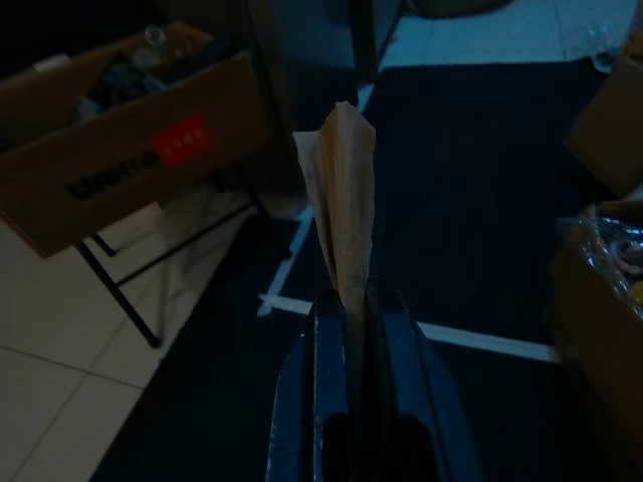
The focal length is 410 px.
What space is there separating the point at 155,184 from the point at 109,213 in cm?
9.3

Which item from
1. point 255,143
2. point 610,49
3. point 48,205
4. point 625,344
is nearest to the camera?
point 625,344

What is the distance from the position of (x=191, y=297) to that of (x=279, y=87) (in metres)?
0.591

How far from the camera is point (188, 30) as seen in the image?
859 millimetres

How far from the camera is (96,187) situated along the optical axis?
2.240 feet

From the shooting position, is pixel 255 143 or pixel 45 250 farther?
pixel 255 143

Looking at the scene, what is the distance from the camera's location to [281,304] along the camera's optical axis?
1017 mm

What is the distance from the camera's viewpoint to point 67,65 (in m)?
0.844

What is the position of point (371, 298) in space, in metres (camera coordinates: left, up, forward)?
(-0.011, -0.014, 0.090)

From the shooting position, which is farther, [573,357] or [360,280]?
[573,357]

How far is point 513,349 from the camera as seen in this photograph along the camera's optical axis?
82.8 centimetres

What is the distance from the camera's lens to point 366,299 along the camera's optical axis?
0.304 feet

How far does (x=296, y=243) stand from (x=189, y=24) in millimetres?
607

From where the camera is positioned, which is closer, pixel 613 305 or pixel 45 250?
pixel 613 305

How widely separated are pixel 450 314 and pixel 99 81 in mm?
850

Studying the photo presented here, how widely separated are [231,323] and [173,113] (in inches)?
20.81

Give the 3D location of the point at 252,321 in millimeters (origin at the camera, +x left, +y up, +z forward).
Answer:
(163, -214, 999)

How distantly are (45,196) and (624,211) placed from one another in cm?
86.8

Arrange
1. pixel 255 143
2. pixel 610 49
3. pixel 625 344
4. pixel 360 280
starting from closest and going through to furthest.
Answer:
pixel 360 280 < pixel 625 344 < pixel 255 143 < pixel 610 49

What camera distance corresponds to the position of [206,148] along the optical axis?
753mm

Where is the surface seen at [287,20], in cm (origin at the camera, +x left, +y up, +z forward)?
(7.5, 49.9, 96.6)

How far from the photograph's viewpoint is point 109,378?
0.991 meters

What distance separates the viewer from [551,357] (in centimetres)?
80.3
